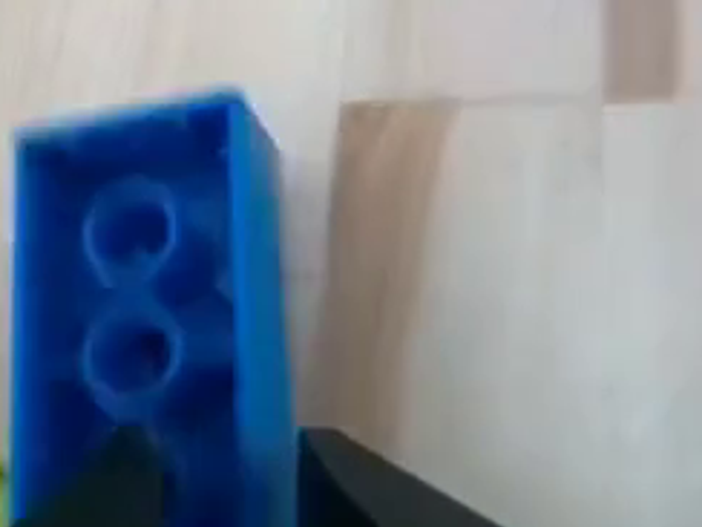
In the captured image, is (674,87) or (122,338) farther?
(674,87)

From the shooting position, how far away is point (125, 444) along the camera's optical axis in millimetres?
95

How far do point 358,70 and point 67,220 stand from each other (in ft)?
0.158

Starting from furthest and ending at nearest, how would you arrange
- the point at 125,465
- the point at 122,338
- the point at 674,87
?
the point at 674,87, the point at 122,338, the point at 125,465

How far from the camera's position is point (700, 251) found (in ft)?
0.411

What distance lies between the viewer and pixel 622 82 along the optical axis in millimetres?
133

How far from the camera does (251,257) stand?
11.0 centimetres

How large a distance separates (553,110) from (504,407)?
1.57 inches

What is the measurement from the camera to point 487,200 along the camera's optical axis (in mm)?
131

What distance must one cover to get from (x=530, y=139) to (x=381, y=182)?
0.065 feet

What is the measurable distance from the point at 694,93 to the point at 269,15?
58 millimetres

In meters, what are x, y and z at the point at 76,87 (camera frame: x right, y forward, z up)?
(-0.044, 0.146, 0.028)

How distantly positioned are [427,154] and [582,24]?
26 millimetres

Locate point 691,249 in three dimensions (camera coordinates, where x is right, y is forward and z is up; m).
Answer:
(0.040, 0.126, 0.002)

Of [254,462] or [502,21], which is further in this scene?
[502,21]

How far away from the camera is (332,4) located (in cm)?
14.3

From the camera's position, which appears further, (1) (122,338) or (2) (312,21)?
(2) (312,21)

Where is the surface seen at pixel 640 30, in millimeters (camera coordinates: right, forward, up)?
(36, 134, 30)

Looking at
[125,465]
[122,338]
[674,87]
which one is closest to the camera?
[125,465]

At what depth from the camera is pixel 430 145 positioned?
134mm

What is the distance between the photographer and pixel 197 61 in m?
0.143

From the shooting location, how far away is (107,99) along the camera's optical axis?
144 millimetres

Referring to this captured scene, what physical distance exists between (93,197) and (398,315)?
0.141 ft
